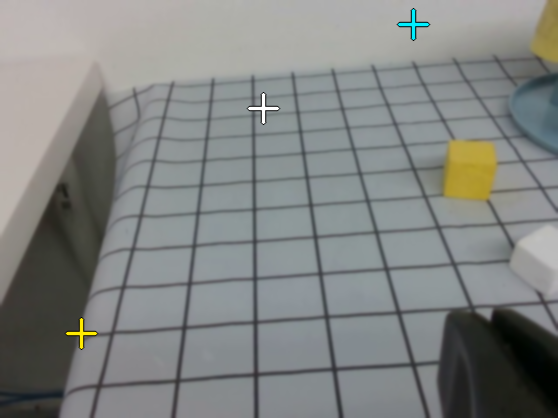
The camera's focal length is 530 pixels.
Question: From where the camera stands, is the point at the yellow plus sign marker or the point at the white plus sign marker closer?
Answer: The point at the yellow plus sign marker.

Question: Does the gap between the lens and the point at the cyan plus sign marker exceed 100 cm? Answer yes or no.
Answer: No.

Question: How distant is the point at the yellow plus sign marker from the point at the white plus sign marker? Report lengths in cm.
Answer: 35.1 cm.

